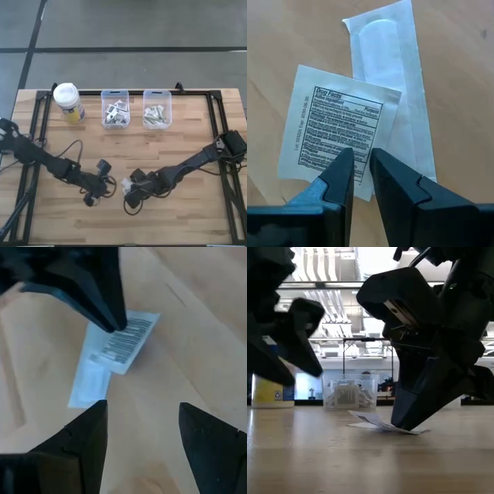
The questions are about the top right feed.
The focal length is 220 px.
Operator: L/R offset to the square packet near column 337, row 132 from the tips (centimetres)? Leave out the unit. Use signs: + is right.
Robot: -1.5
